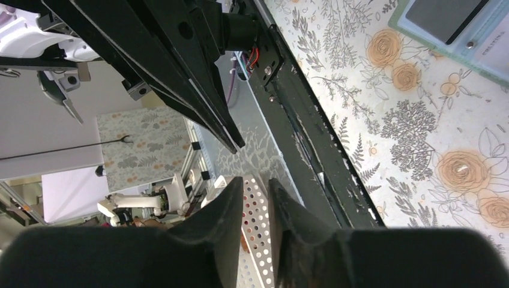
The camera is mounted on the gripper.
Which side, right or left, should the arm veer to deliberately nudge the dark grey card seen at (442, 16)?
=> right
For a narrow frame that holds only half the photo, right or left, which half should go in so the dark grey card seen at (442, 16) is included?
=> right
